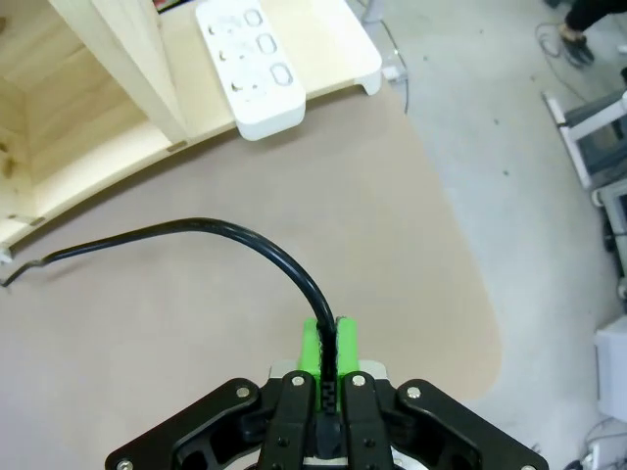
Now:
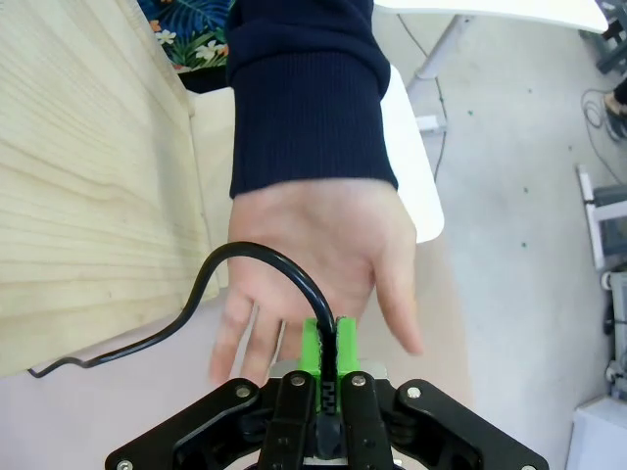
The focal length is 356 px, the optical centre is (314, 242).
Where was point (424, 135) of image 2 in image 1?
[388, 84]
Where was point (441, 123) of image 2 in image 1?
[401, 72]
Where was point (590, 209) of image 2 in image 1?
[564, 131]
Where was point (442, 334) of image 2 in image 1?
[412, 170]
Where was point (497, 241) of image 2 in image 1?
[478, 172]
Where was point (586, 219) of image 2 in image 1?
[562, 141]
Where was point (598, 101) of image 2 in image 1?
[552, 33]
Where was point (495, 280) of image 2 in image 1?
[484, 210]
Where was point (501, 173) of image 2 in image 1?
[468, 109]
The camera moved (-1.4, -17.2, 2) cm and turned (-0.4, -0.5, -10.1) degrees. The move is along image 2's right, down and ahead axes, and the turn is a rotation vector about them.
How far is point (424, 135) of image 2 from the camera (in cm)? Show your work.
In image 1: (388, 84)
Lens distortion: too large to triangulate
Depth by eye ≈ 136.0 cm
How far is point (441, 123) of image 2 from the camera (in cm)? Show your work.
In image 1: (401, 72)
Lens distortion: too large to triangulate
Depth by eye ≈ 134.6 cm
